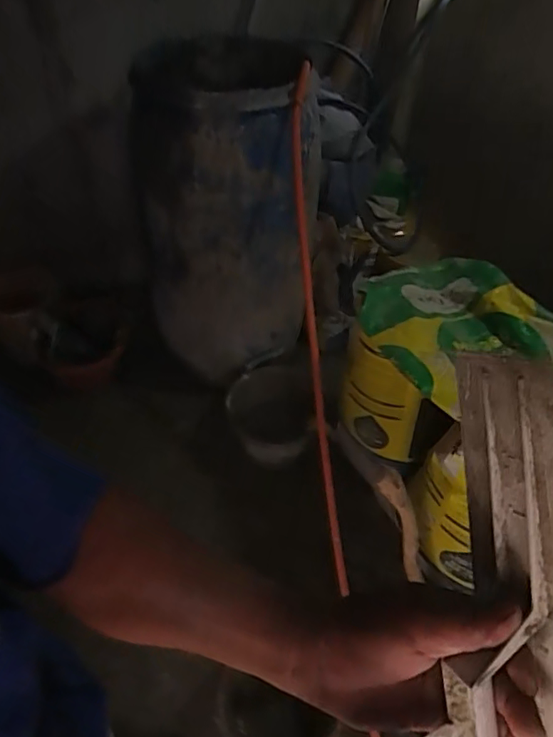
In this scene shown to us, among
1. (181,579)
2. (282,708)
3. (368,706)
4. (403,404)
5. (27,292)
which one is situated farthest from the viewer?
(27,292)

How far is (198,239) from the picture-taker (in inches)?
51.83

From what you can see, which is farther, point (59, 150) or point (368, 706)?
point (59, 150)

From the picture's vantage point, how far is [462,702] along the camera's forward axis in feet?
1.07

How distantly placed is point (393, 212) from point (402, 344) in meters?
1.02

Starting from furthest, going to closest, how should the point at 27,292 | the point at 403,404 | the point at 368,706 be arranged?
the point at 27,292 → the point at 403,404 → the point at 368,706

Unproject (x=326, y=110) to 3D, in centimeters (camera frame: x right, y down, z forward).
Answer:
(16.4, -84.2, 176.3)

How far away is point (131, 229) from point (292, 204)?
60.1cm

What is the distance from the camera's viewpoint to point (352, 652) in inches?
12.16

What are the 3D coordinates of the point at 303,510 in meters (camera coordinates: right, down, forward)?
(0.081, 0.422, 1.600)

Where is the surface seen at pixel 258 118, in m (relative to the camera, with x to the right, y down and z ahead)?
(-0.039, -0.541, 1.168)

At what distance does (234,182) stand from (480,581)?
1.13 metres

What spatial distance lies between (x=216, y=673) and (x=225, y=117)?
3.958ft

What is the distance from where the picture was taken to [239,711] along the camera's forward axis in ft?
3.69

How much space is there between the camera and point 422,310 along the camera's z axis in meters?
1.21

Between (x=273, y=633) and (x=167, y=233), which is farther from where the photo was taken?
(x=167, y=233)

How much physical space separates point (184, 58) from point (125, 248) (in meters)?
0.60

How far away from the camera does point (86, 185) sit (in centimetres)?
170.0

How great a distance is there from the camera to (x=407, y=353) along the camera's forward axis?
1050mm

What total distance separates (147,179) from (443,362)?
88.8 cm

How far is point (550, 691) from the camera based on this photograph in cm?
31.6

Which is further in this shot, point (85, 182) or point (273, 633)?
point (85, 182)

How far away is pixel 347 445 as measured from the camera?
1.54m
